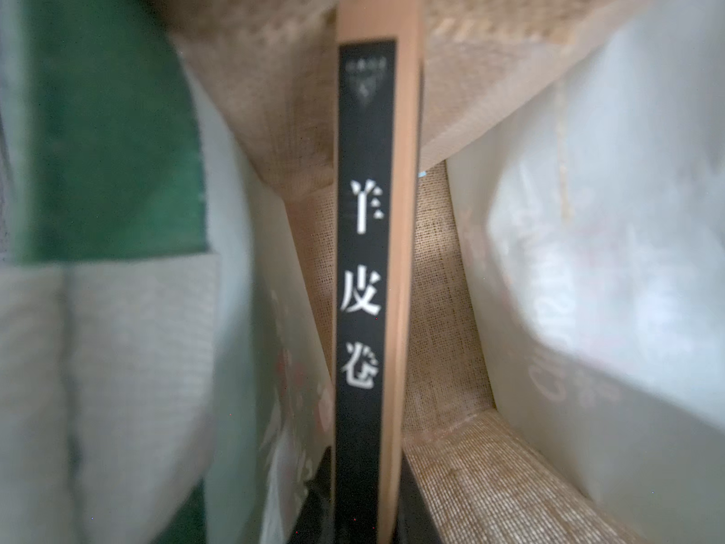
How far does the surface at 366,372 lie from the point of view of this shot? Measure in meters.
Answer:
Roughly 0.059 m.
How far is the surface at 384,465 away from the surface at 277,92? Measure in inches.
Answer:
Just about 2.9 in.
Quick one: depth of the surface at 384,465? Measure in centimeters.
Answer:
It's roughly 6.0 cm from the lens.
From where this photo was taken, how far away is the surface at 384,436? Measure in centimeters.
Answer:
I'd estimate 6.1 cm.
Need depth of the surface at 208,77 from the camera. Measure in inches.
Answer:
Depth: 2.4 in.
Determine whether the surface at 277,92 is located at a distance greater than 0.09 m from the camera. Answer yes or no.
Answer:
no
